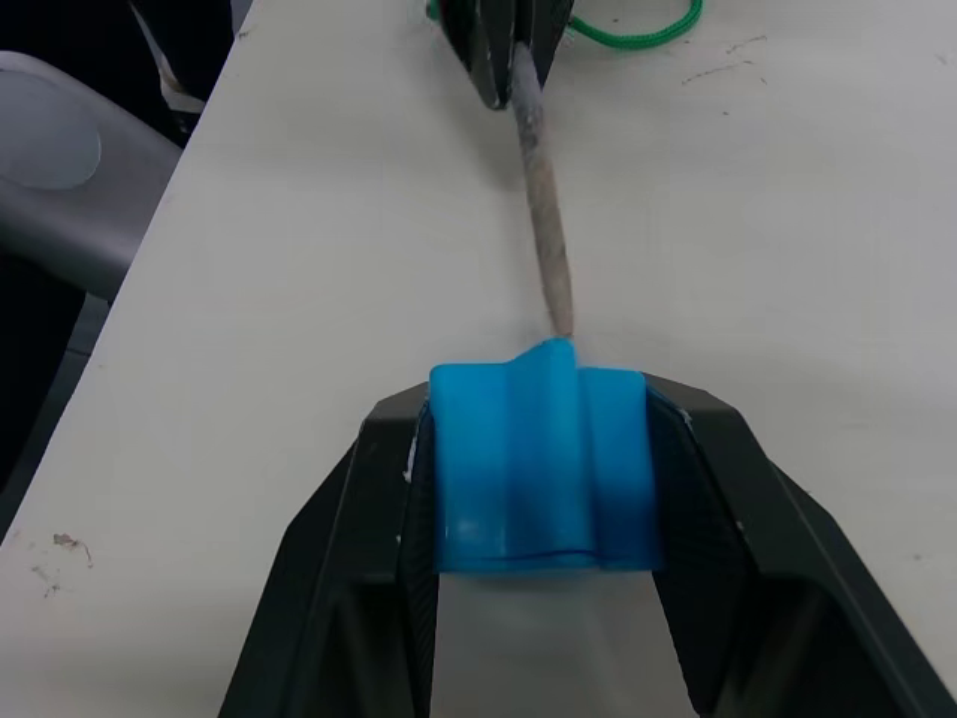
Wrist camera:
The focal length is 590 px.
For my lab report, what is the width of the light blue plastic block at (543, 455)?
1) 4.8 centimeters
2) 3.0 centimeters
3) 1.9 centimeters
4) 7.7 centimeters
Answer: 2
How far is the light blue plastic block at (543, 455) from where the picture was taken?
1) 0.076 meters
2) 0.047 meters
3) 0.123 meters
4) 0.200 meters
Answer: 1
